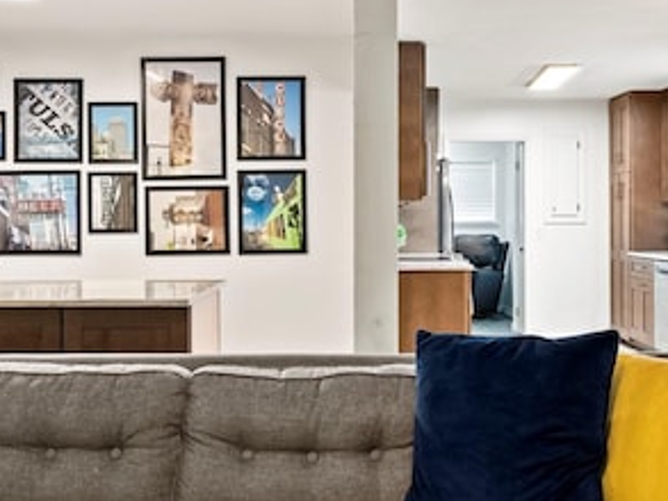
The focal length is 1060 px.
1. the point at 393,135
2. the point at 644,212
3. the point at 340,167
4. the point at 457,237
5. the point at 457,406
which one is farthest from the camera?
the point at 457,237

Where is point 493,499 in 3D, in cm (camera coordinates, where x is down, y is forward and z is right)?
(57, 245, 37)

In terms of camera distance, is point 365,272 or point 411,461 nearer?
point 411,461

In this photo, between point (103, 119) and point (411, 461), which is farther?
point (103, 119)

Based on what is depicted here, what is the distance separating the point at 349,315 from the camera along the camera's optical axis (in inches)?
275

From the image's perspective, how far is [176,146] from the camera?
7.04 m

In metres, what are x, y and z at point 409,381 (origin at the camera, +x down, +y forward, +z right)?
(0.33, 2.71, 0.19)

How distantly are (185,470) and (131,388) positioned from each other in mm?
254

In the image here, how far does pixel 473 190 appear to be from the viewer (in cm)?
1402

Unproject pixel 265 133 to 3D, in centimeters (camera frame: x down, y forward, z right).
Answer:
(-78, 699, -45)

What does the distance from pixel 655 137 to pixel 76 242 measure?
217 inches

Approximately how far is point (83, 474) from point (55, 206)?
470cm

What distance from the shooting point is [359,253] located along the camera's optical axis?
12.4 ft

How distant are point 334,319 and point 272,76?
5.49 ft

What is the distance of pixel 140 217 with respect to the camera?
706cm

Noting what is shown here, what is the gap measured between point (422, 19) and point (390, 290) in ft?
9.40

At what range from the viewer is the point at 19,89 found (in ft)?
23.3

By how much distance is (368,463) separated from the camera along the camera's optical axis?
104 inches

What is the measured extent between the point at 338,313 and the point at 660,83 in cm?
408

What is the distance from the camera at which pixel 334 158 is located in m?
6.98

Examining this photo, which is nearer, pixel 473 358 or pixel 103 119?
pixel 473 358

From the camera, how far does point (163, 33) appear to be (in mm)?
6882

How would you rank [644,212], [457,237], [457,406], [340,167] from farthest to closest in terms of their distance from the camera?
[457,237] > [644,212] > [340,167] > [457,406]
